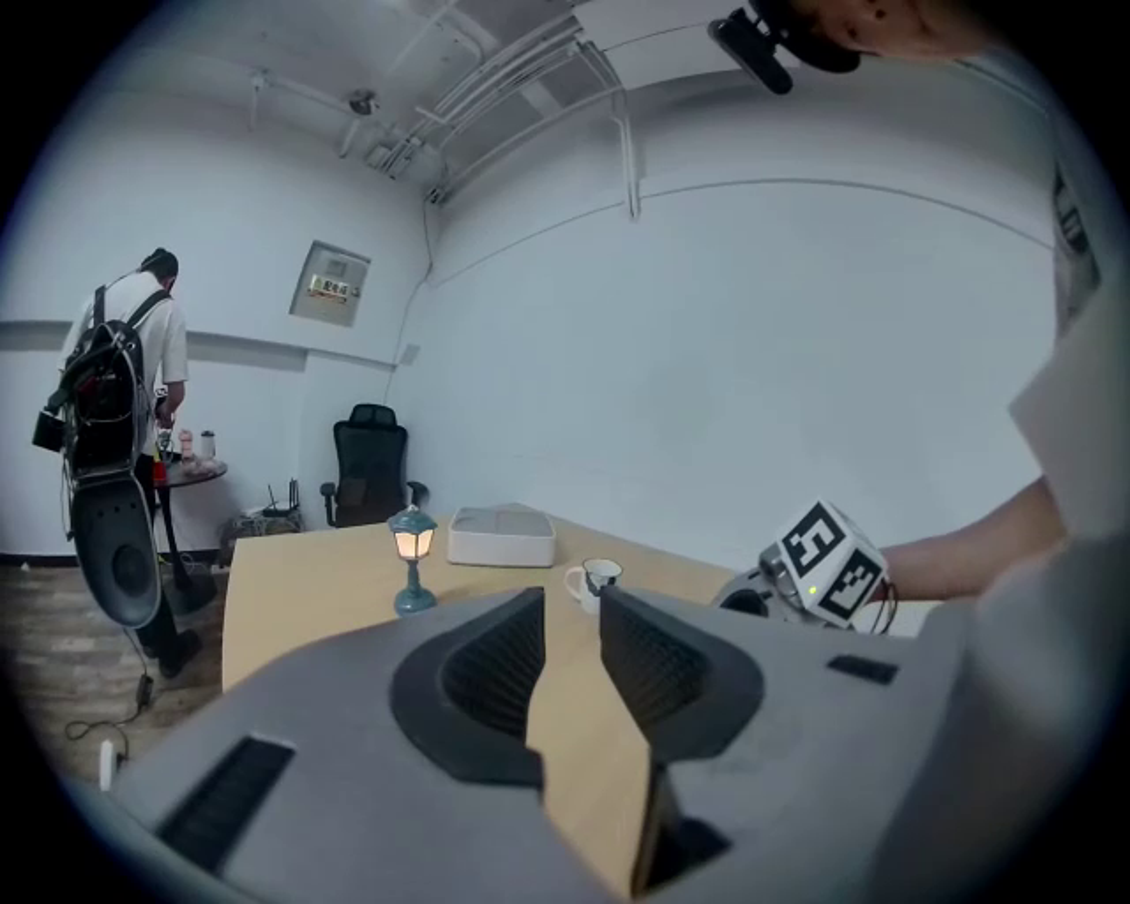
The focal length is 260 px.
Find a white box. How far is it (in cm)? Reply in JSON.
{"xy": [500, 535], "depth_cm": 59.6}
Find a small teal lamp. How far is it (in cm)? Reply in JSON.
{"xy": [414, 532], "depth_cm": 36.8}
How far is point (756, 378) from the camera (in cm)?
67.7
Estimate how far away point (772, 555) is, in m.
0.204
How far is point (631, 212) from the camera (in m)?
0.872
